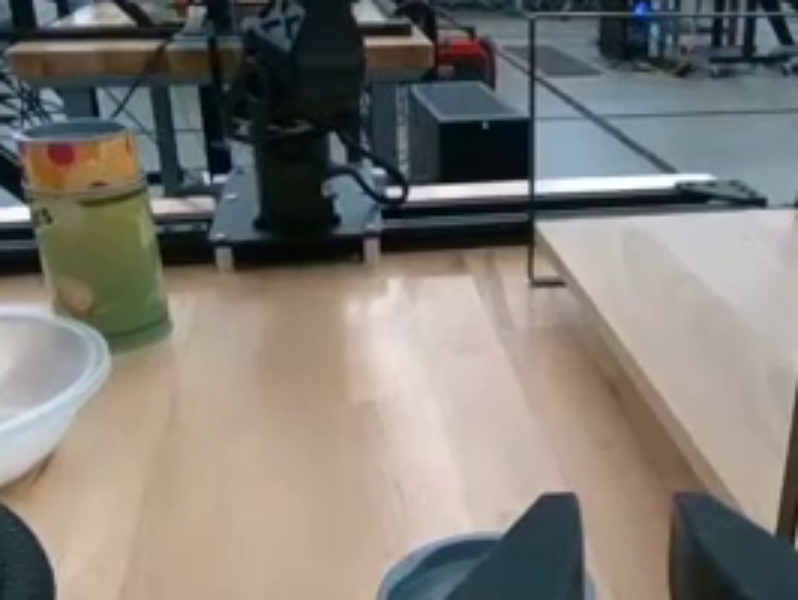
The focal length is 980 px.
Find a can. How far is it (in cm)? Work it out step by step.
Position in the image: (85, 187)
Edge pixels: (39, 246), (150, 224)
Size in the image = √((150 - 39)² + (246 - 224)²) = 113 px
Physical size ≈ 6.2 cm
Depth = focal length · physical size / size in the image = 980 · 6.2 / 113 = 53.8 cm
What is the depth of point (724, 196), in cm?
82.4
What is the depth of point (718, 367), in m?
0.46
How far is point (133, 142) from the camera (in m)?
0.56
